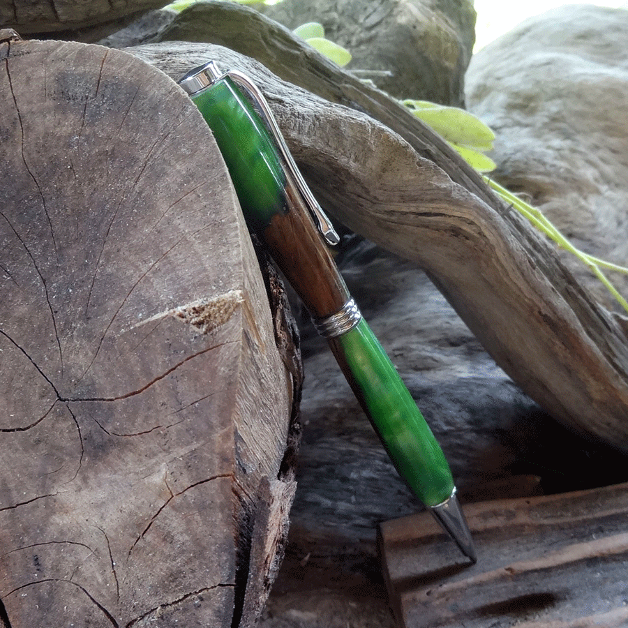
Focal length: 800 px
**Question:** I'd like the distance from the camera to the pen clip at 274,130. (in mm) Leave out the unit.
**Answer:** 173

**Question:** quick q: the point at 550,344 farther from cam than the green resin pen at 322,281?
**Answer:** yes

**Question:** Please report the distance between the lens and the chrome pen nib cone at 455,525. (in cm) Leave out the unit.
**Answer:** 20

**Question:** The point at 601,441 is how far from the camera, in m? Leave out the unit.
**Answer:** 0.25

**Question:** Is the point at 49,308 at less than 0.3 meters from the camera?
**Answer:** yes

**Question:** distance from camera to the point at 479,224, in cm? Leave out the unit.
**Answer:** 23

